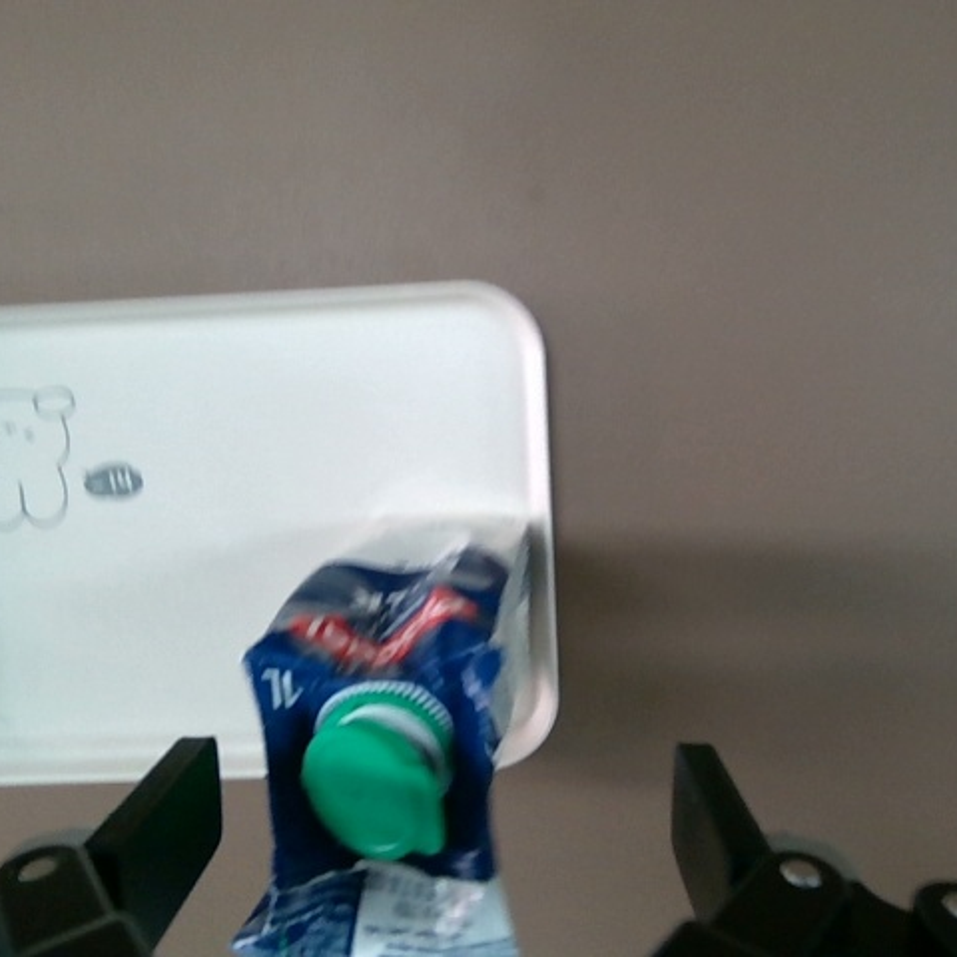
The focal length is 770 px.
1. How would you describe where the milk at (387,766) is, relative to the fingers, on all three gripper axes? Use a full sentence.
In gripper coordinates, the offset from the fingertips to the milk at (387,766) is 0.6 inches to the left, 0.0 inches down and 0.1 inches back.
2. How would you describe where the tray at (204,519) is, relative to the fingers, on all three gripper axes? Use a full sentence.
In gripper coordinates, the offset from the fingertips to the tray at (204,519) is 5.0 inches to the left, 0.8 inches up and 7.9 inches forward.
